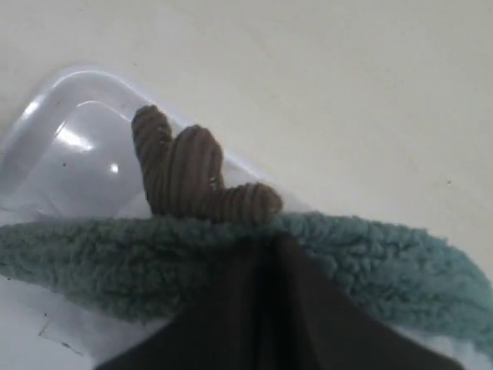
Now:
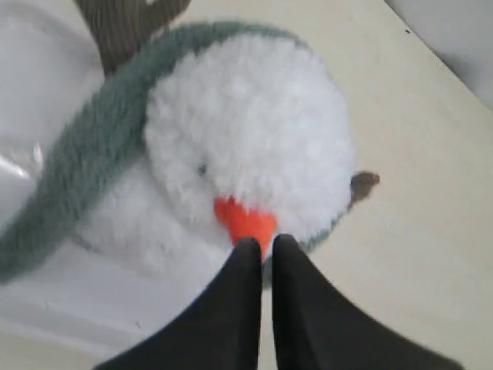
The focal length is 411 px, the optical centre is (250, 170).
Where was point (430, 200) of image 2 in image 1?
out of view
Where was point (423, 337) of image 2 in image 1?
out of view
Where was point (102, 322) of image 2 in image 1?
out of view
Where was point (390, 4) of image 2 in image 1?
out of view
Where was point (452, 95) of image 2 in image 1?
out of view
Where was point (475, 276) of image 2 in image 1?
out of view
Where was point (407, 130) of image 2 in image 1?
out of view
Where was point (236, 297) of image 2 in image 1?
on the gripper
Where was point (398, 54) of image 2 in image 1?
out of view
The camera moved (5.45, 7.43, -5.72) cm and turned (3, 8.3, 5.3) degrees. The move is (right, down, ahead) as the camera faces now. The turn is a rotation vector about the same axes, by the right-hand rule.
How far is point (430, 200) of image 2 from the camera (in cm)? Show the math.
In image 1: out of view, so can't triangulate
Depth by eye ≈ 49.7 cm
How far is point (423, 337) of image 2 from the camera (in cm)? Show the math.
In image 1: out of view, so can't triangulate
Depth by eye ≈ 47.2 cm
